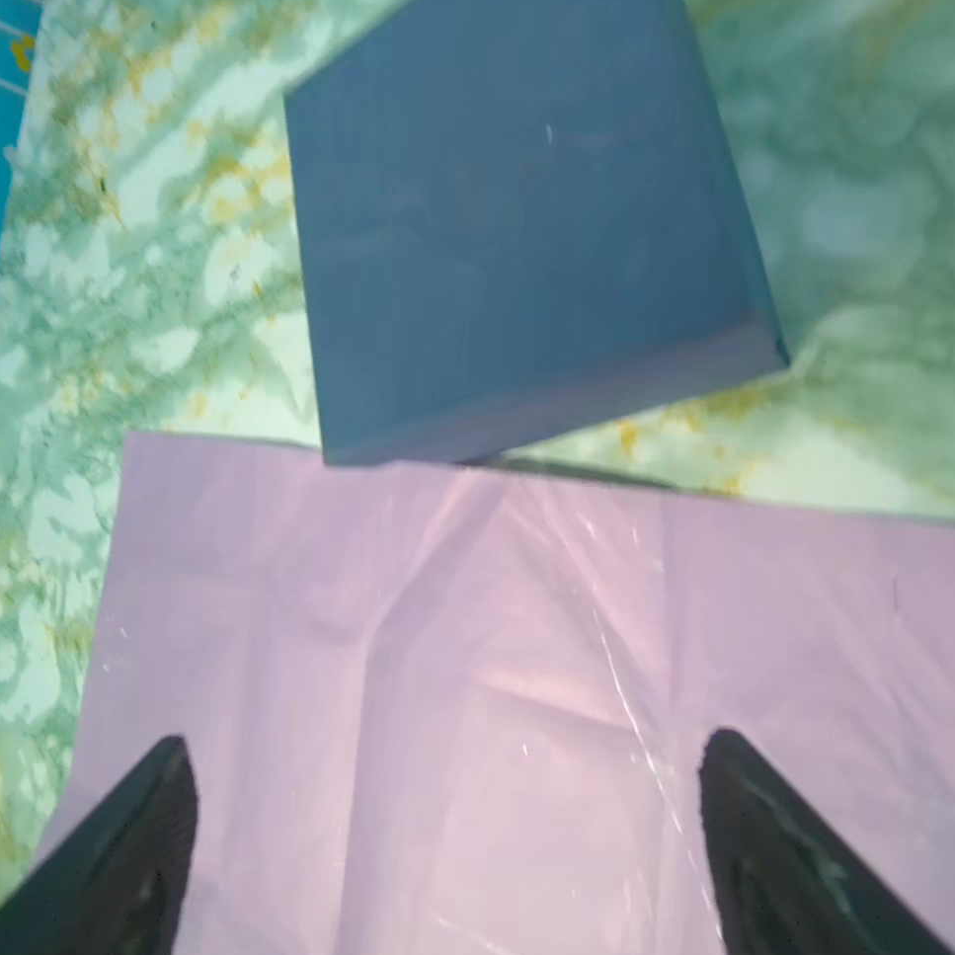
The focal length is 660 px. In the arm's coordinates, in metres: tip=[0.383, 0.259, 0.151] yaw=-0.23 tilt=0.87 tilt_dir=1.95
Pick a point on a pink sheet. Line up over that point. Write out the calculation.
Pink sheet: at (440, 661)
Spot straight below the gripper: (691, 644)
Offset right in the picture: about -0.095 m
Offset up in the picture: about -0.013 m
Picture right, in the arm's axes = (cos(yaw), sin(yaw)) = (cos(-0.23), sin(-0.23)) = (0.974, -0.228)
Picture up, in the arm's axes = (-sin(yaw), cos(yaw)) = (0.228, 0.974)
Move = offset right * picture right + offset up * picture up = -0.095 * (0.974, -0.228) + (-0.013) * (0.228, 0.974) = (-0.095, 0.009) m
New position = tip + move = (0.383, 0.259) + (-0.095, 0.009) = (0.288, 0.268) m
Length of the move = sqrt((-0.095)^2 + 0.009^2) = 0.095 m
Lined up to begin with (within 0.02 m)? 0.095 >= 0.02, so no
